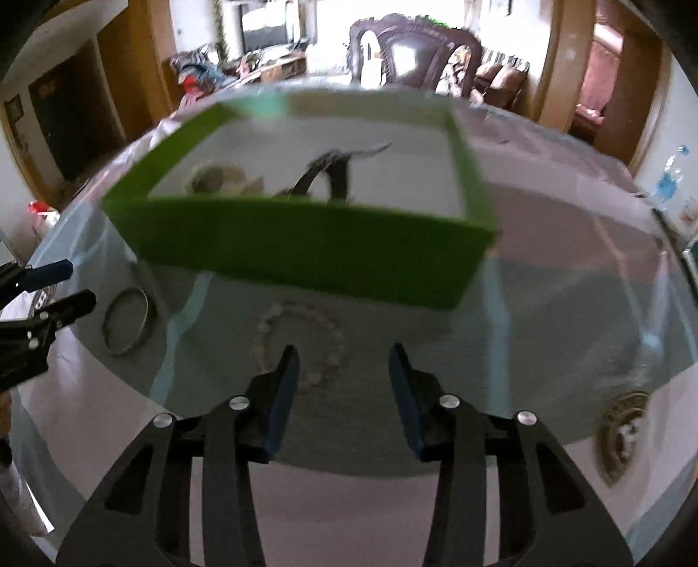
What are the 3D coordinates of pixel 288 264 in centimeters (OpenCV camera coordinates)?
(-3.3, -1.1, 15.3)

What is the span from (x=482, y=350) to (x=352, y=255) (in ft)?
0.323

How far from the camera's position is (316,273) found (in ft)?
0.509

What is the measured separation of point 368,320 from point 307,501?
0.364ft

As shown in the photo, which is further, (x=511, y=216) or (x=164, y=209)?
(x=511, y=216)

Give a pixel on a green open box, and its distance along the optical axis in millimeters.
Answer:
[306,253], 141 millimeters

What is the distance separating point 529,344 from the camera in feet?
0.480

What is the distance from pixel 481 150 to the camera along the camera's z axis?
278 millimetres

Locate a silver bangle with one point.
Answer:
(129, 323)

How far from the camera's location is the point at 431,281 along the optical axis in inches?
5.55

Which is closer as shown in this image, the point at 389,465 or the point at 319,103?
the point at 389,465

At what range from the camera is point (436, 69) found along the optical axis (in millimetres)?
626

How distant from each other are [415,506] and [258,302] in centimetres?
15.4

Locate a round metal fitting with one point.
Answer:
(622, 428)

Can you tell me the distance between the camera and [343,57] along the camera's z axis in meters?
3.297

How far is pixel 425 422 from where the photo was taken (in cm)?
7.0

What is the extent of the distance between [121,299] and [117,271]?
38 millimetres

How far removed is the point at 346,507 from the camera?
0.100m

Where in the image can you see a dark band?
(327, 175)

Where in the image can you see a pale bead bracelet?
(301, 340)

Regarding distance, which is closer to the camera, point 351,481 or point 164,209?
point 351,481

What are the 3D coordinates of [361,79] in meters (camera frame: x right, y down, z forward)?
(0.057, -0.716, 0.737)

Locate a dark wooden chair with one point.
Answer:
[415, 48]
